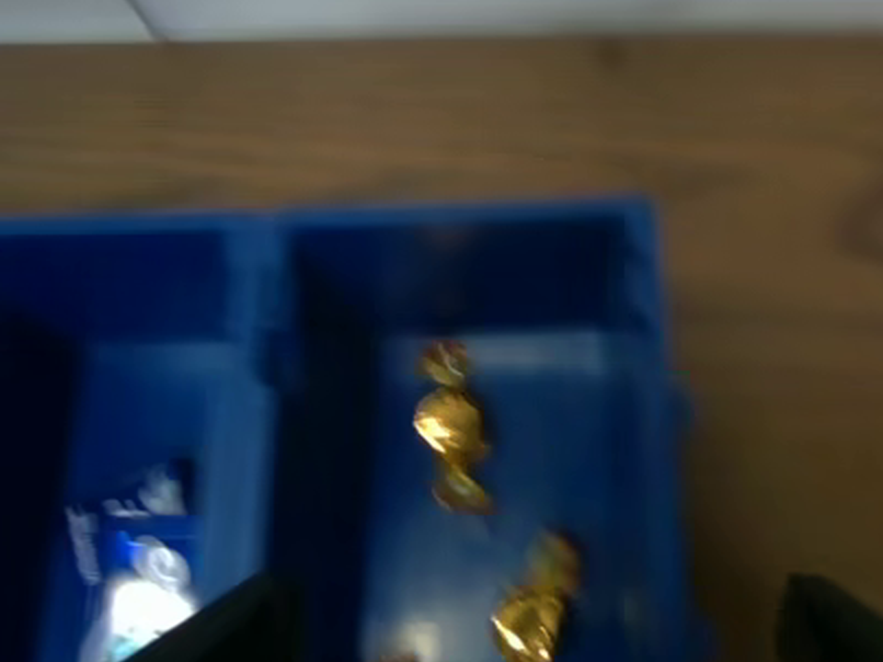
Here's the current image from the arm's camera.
**Question:** How far left or right should I steer the arm to line up with the gold candies @ <450, 430> (m)? No need to be exact.
**Answer:** left 0.04 m

**Question:** How far must I push the gripper forward so the fingertips line up with the gold candies @ <450, 430> (m)? No need to be exact.
**Answer:** 0.12 m

